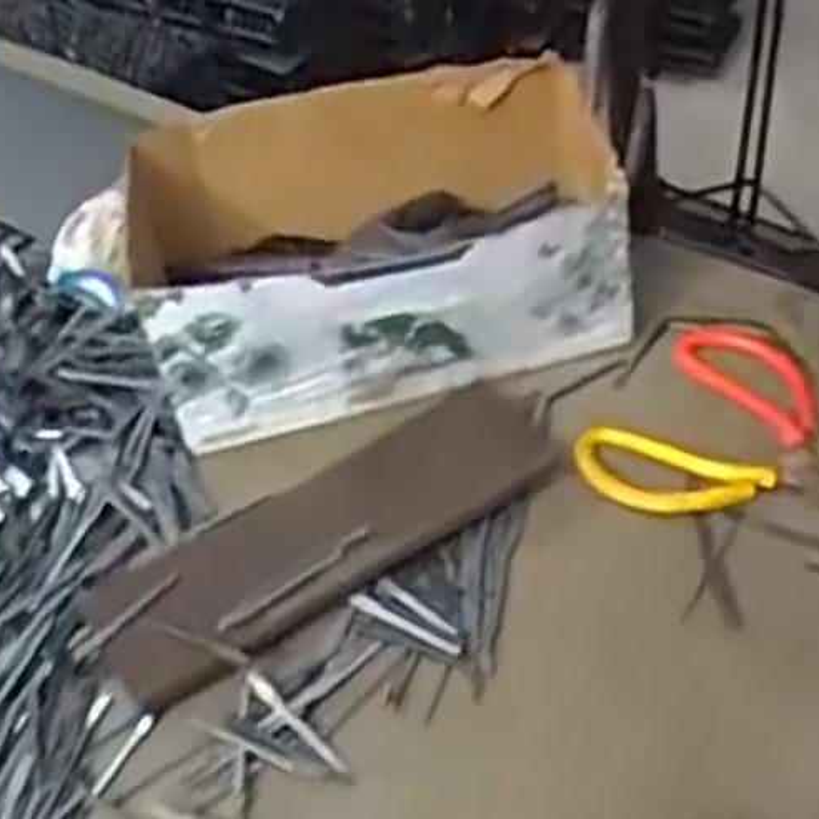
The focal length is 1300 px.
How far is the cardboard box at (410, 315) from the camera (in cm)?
81.3
